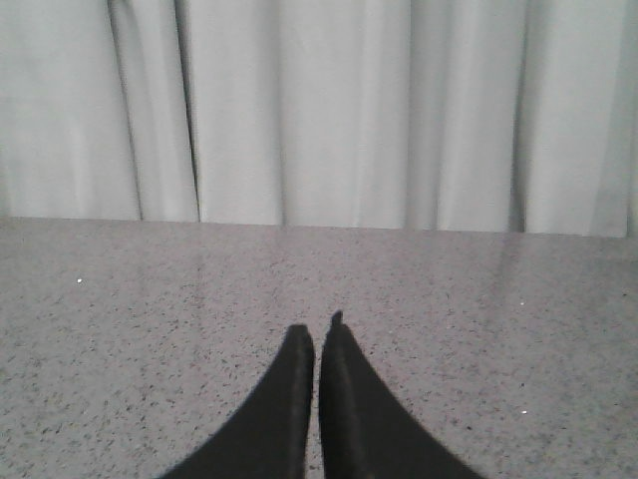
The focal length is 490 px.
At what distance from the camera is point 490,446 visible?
280 mm

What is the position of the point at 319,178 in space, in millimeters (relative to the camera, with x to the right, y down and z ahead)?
(0, -54, 635)

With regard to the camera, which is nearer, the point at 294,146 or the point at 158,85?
the point at 158,85

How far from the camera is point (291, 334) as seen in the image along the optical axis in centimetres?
10.5

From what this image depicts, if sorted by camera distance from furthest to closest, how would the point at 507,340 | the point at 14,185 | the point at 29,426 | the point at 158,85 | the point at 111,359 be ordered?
the point at 14,185
the point at 158,85
the point at 507,340
the point at 111,359
the point at 29,426

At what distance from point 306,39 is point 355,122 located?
0.11 m

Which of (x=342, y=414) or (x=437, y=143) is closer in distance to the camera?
(x=342, y=414)

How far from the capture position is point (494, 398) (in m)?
0.32

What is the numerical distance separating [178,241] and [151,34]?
0.770 feet

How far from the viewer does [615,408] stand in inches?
12.39

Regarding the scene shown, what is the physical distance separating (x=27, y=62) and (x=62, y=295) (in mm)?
305

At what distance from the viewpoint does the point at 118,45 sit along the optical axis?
578 millimetres

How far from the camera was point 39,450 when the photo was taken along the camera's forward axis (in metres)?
0.27

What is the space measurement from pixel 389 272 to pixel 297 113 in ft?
0.80

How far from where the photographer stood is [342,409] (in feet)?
0.26

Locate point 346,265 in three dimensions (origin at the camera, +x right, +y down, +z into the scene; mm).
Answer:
(28, 48, 513)

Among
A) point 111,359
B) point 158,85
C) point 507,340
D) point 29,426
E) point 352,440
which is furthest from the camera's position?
point 158,85

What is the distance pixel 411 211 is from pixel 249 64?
27.4 centimetres

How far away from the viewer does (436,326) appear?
1.323 ft

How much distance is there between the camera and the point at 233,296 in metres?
0.44

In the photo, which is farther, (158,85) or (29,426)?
(158,85)

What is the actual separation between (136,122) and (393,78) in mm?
313

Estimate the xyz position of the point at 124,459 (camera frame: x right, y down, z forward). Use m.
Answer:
(-0.104, 0.127, 0.264)
